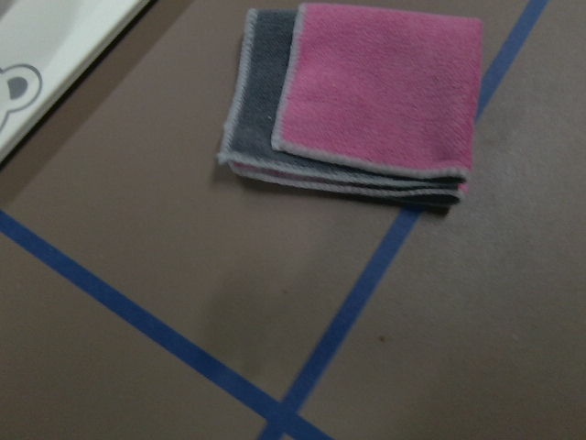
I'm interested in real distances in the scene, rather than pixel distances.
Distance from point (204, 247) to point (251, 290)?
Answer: I'd say 3.5 cm.
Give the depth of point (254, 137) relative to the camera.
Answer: Point (254, 137) sits about 23.0 cm away.
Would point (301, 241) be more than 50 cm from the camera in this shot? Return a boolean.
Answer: false
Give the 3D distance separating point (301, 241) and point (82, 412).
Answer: Roughly 13.8 cm.
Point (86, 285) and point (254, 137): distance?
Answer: It comes to 12.0 cm.
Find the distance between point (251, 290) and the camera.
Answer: Point (251, 290) sits about 21.9 cm away.
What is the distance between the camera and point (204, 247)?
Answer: It's 22.8 cm away.
